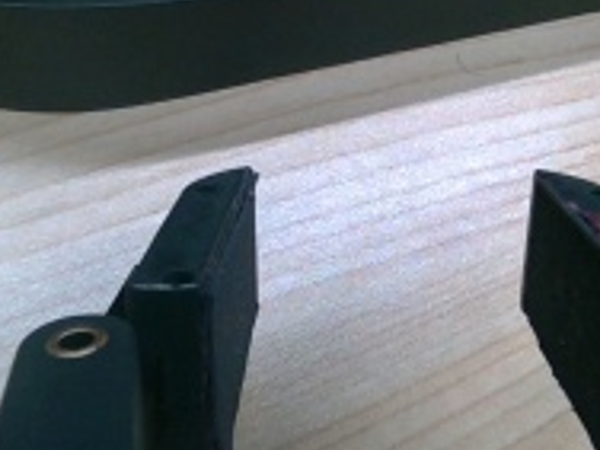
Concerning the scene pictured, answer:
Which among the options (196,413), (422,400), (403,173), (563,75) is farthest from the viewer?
(563,75)

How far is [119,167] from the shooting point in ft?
0.444

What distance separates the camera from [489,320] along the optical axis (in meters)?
0.133

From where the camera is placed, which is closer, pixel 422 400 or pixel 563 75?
pixel 422 400

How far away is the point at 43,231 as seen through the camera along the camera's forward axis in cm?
12.7

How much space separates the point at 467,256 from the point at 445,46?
2.19 inches

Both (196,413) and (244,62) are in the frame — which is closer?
(196,413)

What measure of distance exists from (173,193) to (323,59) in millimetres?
45

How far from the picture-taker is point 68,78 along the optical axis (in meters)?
0.130

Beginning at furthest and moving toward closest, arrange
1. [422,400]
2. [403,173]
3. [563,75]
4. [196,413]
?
[563,75]
[403,173]
[422,400]
[196,413]

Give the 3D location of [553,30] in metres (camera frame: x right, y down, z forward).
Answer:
(0.065, -0.050, 0.173)

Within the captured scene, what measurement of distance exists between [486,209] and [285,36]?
0.055 m

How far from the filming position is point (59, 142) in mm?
136

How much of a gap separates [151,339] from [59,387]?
0.013m

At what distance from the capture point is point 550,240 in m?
0.093

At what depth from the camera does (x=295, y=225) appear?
0.446 ft

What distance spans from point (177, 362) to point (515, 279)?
0.084 m

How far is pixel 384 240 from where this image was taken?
5.40 inches

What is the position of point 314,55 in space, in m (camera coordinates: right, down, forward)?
(0.003, -0.037, 0.149)

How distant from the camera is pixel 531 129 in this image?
6.16 inches

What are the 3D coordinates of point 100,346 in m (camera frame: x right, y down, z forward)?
(-0.019, 0.012, 0.069)

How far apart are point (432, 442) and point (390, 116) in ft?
0.226

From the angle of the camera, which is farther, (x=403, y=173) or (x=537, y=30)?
(x=537, y=30)
